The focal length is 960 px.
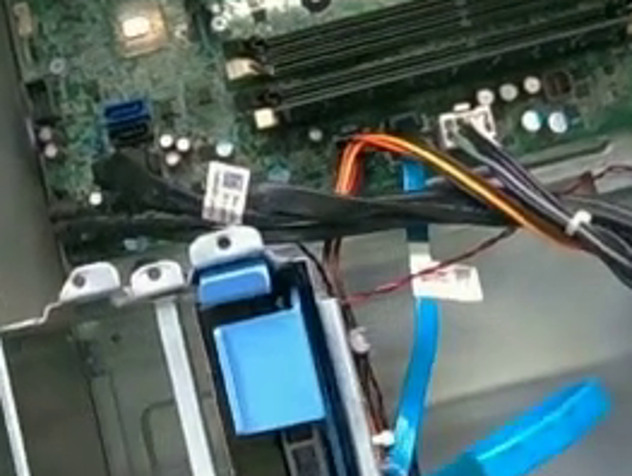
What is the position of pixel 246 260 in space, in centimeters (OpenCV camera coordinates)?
(-1.7, 0.5, 22.7)

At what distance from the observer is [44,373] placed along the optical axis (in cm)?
32.0

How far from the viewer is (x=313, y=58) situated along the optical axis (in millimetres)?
358

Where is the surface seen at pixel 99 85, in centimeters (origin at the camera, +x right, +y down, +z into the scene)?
(-8.5, -6.0, 36.6)

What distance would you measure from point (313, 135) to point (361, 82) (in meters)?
0.03

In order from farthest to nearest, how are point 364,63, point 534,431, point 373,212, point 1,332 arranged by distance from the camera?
1. point 364,63
2. point 373,212
3. point 534,431
4. point 1,332

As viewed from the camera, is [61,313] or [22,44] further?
[22,44]

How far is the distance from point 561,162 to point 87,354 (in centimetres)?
20.0

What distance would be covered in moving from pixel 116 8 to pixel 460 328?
185mm

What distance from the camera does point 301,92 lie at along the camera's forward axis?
14.04 inches

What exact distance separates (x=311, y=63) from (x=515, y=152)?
8.4 cm

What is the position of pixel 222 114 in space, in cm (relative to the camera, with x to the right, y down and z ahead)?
(-3.7, -4.8, 36.8)

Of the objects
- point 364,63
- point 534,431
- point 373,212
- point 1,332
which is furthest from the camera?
point 364,63

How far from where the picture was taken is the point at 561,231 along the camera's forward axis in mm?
310

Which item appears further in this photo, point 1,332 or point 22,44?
point 22,44

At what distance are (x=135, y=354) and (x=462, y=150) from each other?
0.15 metres

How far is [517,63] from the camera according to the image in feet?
1.19

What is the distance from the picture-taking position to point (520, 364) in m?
0.38

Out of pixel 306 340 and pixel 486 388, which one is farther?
pixel 486 388

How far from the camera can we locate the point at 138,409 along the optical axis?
38.0 cm

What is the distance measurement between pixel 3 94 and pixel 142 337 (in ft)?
0.36

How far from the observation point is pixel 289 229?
12.00 inches

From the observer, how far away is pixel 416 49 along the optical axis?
14.16 inches
